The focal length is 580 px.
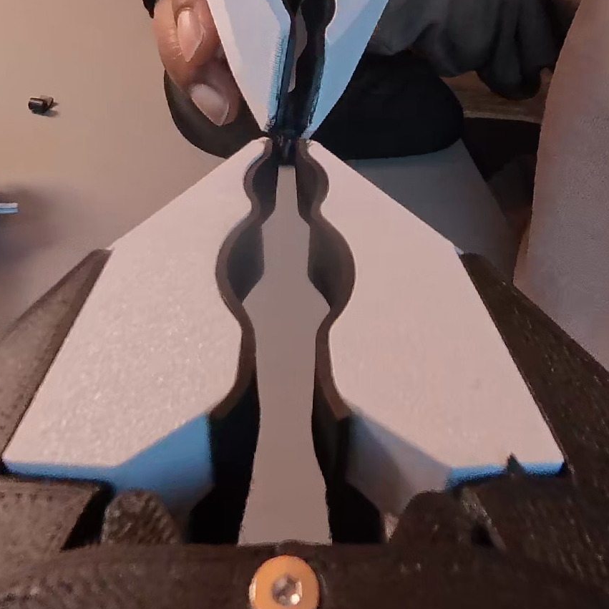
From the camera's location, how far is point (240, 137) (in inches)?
11.72

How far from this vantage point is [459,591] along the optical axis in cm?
5.6

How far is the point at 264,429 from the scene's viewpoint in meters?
0.214

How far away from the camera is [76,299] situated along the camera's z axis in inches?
3.41

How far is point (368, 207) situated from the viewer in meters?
0.106

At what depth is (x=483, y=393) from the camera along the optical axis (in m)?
0.077

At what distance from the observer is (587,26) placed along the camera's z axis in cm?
24.5

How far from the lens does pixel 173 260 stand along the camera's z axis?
9.4 centimetres
